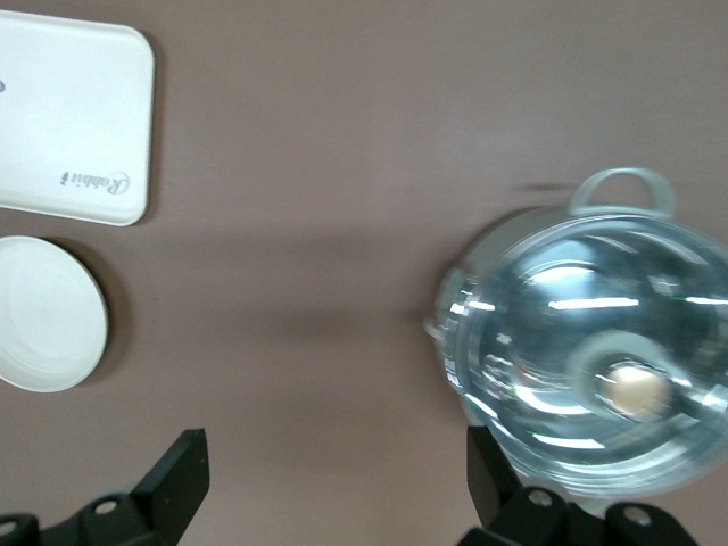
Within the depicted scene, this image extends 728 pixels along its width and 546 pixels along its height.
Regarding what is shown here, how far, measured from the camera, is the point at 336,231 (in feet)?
1.623

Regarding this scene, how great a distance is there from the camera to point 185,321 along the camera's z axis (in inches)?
21.32

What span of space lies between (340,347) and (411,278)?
0.118 metres

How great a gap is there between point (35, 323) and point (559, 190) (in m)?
0.659

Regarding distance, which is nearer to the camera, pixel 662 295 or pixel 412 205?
pixel 662 295

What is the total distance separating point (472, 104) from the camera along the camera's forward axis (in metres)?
0.451

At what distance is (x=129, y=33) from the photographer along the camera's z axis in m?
0.481

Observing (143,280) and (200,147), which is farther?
(143,280)

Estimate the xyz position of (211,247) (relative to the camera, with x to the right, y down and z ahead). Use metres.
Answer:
(-0.183, -0.032, 0.517)

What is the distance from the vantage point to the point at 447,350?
1.327ft

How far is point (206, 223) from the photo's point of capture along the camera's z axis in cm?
51.3

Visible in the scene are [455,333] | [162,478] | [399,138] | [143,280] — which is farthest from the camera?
[143,280]

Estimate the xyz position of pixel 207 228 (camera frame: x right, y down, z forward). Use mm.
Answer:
(-186, -55, 513)

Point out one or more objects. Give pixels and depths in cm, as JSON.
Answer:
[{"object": "pot", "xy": [585, 354], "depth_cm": 33.0}, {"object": "tray", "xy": [68, 120], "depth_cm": 50.7}]

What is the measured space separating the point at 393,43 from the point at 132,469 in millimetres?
621

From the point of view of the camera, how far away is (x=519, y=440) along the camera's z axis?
410 millimetres

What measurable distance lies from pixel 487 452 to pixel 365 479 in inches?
18.30

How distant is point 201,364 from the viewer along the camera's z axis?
54.8cm
